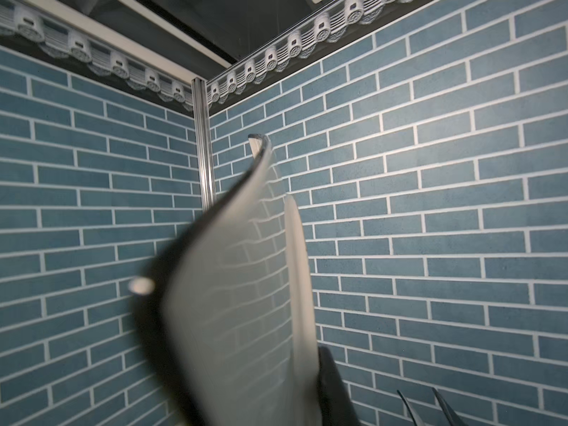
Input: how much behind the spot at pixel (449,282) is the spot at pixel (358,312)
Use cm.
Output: 10.7
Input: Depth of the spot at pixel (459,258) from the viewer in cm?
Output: 43.3
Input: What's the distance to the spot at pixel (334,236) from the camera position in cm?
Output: 58.4
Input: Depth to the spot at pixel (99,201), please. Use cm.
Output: 60.2
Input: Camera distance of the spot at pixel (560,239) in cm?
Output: 35.3
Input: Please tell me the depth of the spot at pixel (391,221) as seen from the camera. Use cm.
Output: 50.6
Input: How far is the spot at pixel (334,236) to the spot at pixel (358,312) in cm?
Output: 17.5
